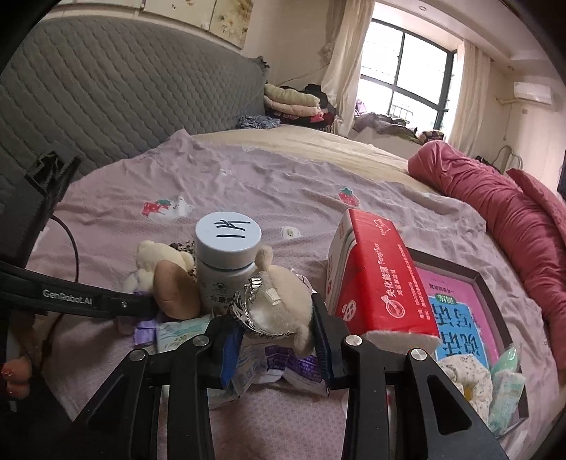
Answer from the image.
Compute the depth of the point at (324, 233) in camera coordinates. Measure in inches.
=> 14.0 inches
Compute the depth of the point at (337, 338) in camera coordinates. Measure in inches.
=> 3.2 inches
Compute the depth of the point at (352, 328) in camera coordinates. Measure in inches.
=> 5.2 inches
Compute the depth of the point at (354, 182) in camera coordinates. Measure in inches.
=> 23.3 inches
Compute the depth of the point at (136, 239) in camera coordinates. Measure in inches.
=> 10.1 inches
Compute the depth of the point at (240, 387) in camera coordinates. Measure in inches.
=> 4.9 inches
